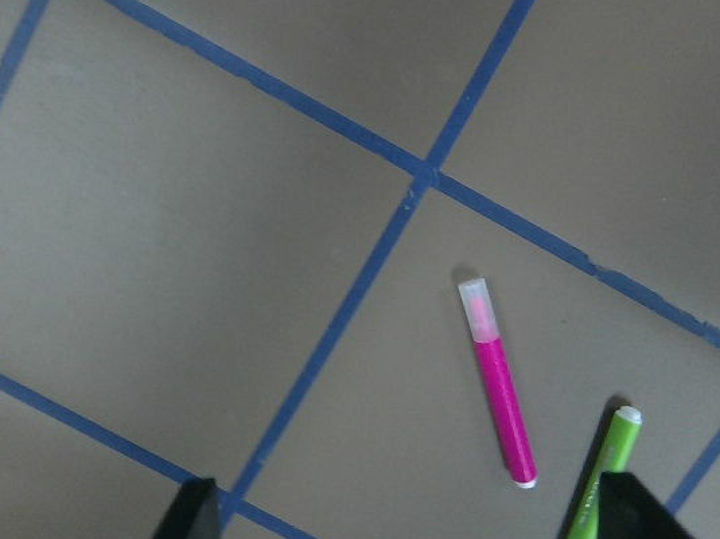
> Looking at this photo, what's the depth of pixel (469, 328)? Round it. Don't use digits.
Thirty-eight centimetres.
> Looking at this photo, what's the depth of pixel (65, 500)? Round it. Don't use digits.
Forty centimetres.
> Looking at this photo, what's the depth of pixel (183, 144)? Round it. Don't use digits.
Thirty-six centimetres.
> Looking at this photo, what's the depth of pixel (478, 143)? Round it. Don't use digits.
Thirty-six centimetres.
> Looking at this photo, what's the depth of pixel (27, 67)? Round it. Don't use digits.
Thirty-six centimetres.
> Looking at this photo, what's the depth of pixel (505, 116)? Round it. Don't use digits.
Thirty-five centimetres.
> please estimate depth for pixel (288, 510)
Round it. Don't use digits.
Forty centimetres.
